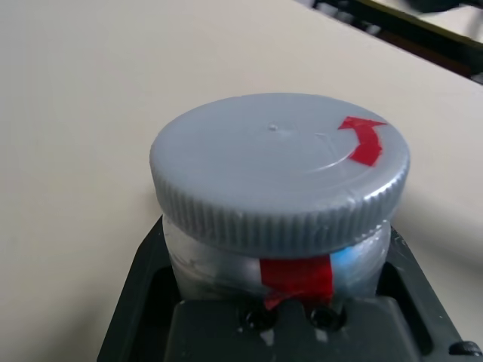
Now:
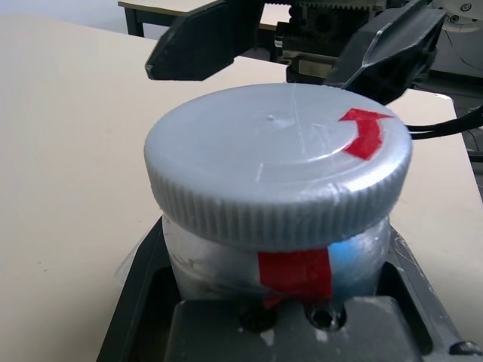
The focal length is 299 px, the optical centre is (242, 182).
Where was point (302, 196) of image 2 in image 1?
moved
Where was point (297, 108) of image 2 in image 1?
moved
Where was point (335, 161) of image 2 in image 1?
moved
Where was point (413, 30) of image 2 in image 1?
out of view
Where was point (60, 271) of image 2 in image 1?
[140, 159]
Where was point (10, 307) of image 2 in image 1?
[97, 173]
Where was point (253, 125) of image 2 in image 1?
moved
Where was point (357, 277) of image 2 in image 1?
on the gripper
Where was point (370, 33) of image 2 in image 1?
out of view
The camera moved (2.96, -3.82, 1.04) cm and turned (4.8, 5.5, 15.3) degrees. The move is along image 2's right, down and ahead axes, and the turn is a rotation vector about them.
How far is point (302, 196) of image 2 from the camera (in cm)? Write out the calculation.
Match in image 1: it moved, so can't triangulate
Estimated depth ~ 5.2 cm
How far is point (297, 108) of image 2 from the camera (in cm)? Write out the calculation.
Match in image 1: it moved, so can't triangulate
Estimated depth ~ 7.8 cm
